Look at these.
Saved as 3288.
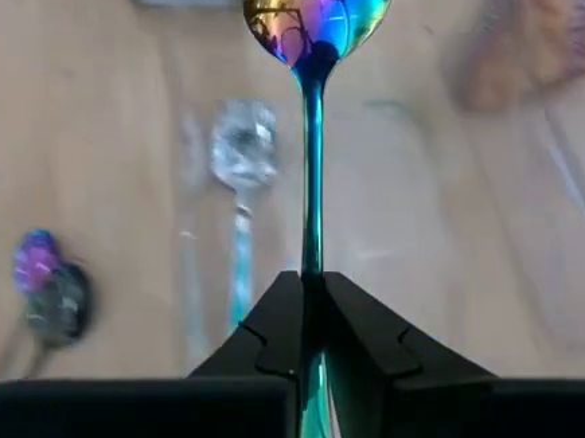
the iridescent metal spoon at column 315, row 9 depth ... 3.9 inches
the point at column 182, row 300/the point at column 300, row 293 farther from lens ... the point at column 182, row 300
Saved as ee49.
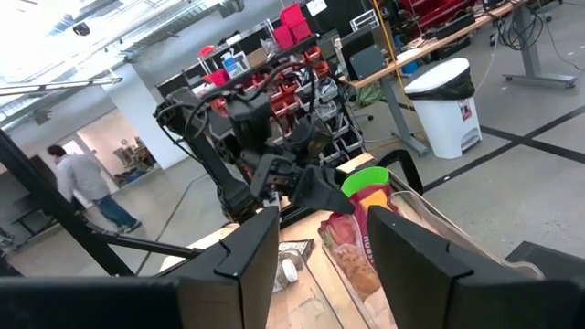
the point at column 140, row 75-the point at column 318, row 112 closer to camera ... the point at column 318, row 112
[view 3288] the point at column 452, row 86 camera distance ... 12.6 inches
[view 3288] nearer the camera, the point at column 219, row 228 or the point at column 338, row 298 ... the point at column 338, row 298
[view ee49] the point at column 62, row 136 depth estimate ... 188.9 inches
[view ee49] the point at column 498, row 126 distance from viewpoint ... 88.7 inches
